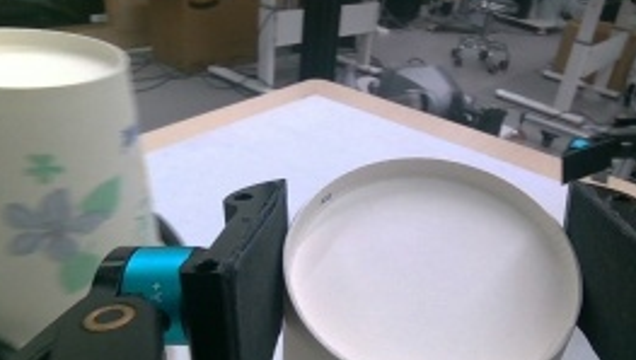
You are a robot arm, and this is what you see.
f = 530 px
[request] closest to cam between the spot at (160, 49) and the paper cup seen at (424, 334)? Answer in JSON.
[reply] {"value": "paper cup seen at (424, 334)"}
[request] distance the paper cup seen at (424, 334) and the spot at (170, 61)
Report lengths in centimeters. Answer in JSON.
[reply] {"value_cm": 284.9}
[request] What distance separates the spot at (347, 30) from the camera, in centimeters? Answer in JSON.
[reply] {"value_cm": 267.2}
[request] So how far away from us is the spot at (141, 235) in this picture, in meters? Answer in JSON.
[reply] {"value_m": 0.178}
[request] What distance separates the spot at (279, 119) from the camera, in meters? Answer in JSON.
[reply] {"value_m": 0.654}
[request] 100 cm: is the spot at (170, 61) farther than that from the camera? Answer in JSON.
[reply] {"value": true}
